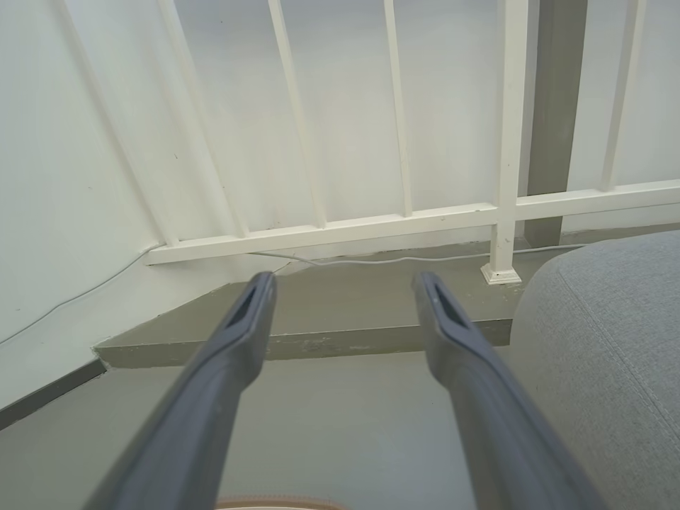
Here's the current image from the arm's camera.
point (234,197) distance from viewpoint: 762 mm
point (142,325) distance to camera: 881 mm
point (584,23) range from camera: 671 mm
